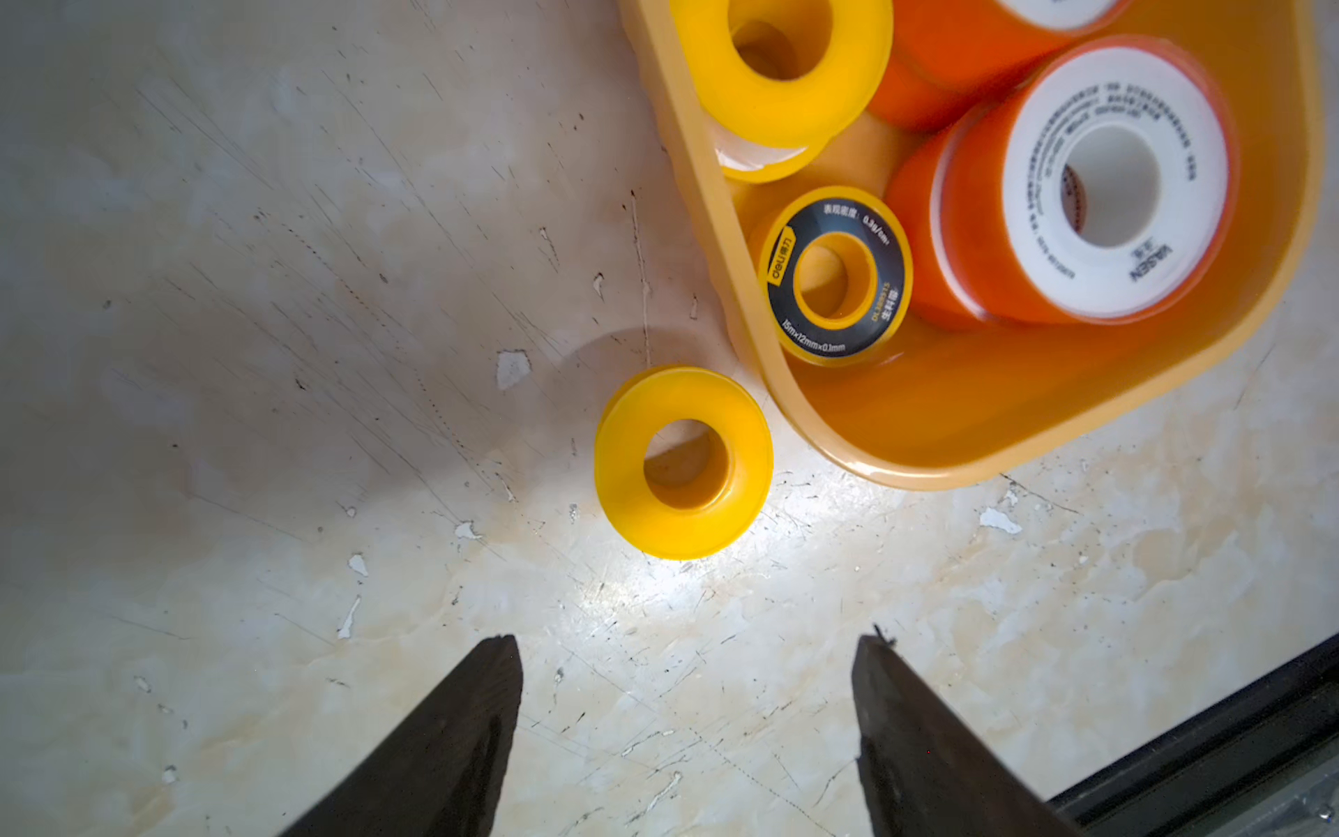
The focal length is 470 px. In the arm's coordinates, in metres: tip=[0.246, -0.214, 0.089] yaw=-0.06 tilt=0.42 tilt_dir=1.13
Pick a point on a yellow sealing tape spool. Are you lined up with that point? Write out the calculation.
Yellow sealing tape spool: at (681, 521)
Spot straight below the gripper: (646, 563)
Gap right in the picture ≈ 0.011 m
Gap up in the picture ≈ 0.012 m
Picture right, in the arm's axes = (cos(yaw), sin(yaw)) = (cos(-0.06), sin(-0.06)) = (0.998, -0.060)
Picture up, in the arm's axes = (-sin(yaw), cos(yaw)) = (0.060, 0.998)
Move = gap right * picture right + gap up * picture up = 0.011 * (0.998, -0.060) + 0.012 * (0.060, 0.998) = (0.012, 0.011) m
New position = tip + move = (0.246, -0.214) + (0.012, 0.011) = (0.258, -0.203) m
Distance to move = sqrt(0.012^2 + 0.011^2) = 0.016 m
Lined up (within 0.02 m)? 0.016 < 0.02, so yes
